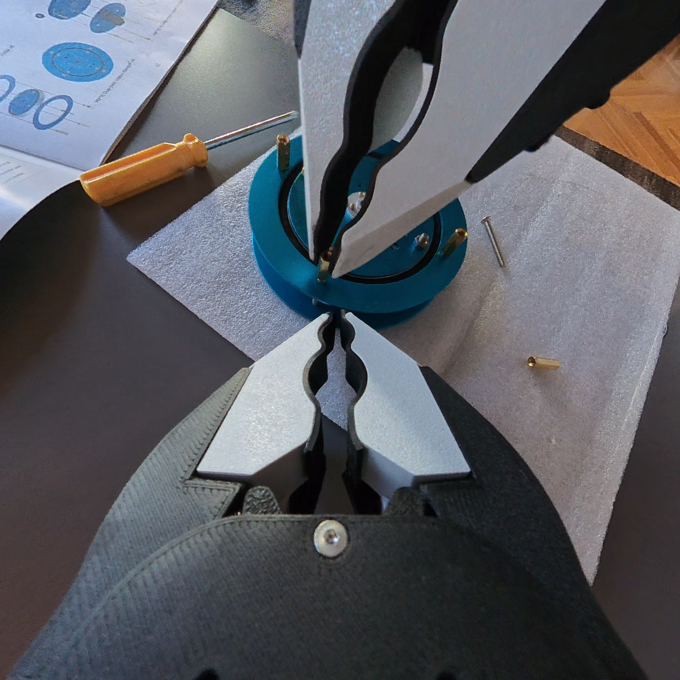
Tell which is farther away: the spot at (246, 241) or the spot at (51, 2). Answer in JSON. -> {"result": "spot at (51, 2)"}
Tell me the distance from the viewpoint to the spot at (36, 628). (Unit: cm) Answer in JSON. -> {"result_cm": 10.5}
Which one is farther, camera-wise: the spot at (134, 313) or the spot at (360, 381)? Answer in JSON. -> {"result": "spot at (134, 313)"}
